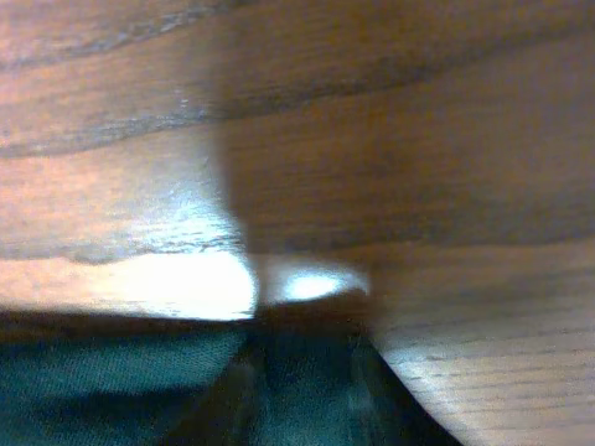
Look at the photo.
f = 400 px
1. What is the depth value of the point at (404,36)?
The depth is 6.8 centimetres.
2. Is the point at (153,112) or the point at (62,336) the nearer one?
Going with the point at (153,112).
3. checking depth order, the point at (145,67) or the point at (55,289) nearer the camera?
The point at (145,67) sits closer.
4. Now find how far the point at (55,289) is from the point at (10,278).
Around 1.1 centimetres.
5. So how far away from us is the point at (163,245) in this picture?
Approximately 9.0 centimetres.
6. Q: distance between the point at (163,245) and the point at (404,36)?
Roughly 6.5 centimetres.
